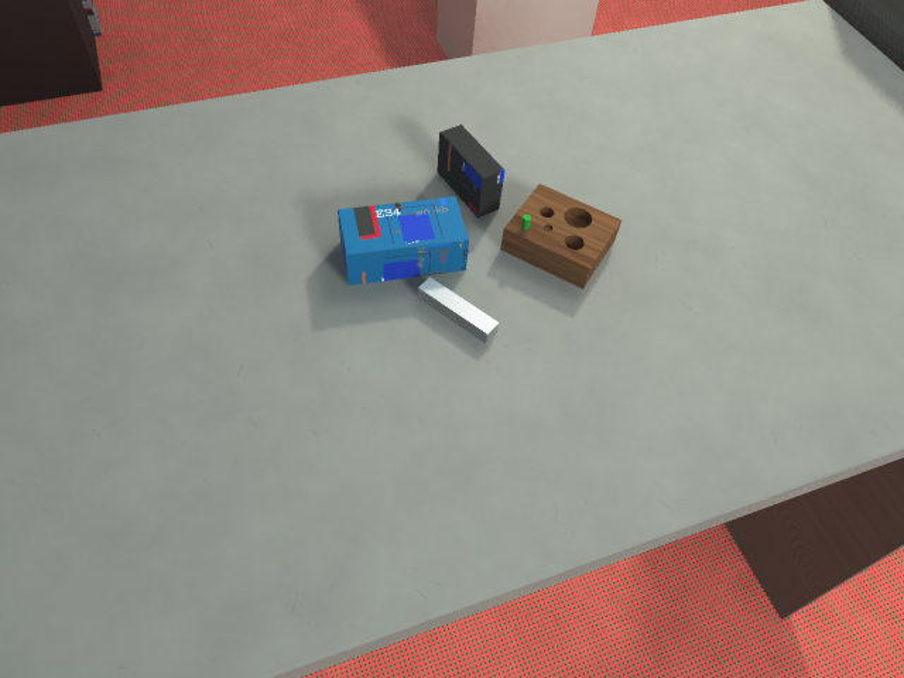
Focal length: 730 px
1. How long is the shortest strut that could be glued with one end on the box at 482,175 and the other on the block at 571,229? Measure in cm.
2.4
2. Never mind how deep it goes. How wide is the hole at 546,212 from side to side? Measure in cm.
1.3
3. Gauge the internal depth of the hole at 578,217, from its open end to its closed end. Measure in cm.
1.1
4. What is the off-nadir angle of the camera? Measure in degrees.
35
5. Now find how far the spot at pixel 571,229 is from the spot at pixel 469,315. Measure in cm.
12.3
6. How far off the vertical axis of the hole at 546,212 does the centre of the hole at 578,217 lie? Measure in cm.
2.7
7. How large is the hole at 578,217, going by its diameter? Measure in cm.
2.4
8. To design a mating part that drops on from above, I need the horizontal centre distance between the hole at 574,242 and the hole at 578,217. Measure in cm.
3.0
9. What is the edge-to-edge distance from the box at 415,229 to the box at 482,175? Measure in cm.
2.6
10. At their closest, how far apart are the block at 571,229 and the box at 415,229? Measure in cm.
3.5
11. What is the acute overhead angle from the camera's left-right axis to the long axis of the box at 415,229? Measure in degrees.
13
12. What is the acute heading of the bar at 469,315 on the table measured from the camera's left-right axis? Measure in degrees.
39
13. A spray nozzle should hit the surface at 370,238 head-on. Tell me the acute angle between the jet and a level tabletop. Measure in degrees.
90
